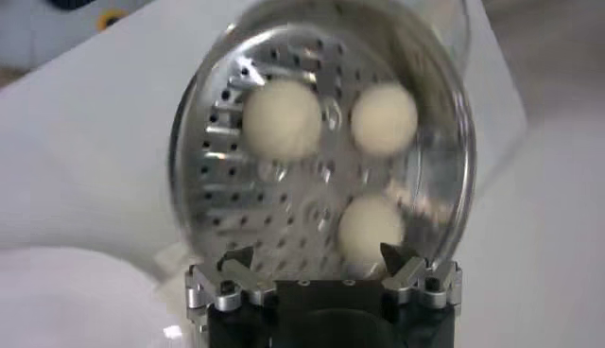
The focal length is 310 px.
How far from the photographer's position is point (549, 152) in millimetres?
641

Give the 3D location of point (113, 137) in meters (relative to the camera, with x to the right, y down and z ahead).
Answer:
(-0.231, -0.051, 0.374)

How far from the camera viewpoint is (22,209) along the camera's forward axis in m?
0.34

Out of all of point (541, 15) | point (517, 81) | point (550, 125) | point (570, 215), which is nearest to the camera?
point (570, 215)

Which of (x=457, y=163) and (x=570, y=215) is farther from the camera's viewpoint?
(x=570, y=215)

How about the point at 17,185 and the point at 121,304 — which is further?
the point at 121,304

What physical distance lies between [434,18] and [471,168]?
299 millimetres

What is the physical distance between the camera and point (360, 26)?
1.021ft

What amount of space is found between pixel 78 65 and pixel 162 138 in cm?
11.9

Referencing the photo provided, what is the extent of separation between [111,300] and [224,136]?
262 millimetres

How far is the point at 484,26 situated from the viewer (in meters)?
0.64

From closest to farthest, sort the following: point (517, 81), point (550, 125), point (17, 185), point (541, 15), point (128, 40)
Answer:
point (17, 185) → point (128, 40) → point (550, 125) → point (517, 81) → point (541, 15)

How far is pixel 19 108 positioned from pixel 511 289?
69.1 cm

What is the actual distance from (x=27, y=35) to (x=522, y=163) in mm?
1159

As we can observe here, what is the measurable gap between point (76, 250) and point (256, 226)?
0.21 m

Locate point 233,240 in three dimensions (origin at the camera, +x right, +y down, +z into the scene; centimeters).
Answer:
(-6.9, 5.8, 29.7)

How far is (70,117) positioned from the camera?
1.161ft

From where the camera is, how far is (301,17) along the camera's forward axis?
0.953 feet

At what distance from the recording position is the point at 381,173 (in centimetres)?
36.6

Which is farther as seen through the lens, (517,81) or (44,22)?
(517,81)

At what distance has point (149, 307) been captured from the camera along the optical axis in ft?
1.27

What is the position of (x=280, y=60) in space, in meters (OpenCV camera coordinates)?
(-0.024, -0.116, 0.302)

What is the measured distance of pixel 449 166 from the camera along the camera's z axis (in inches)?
13.78
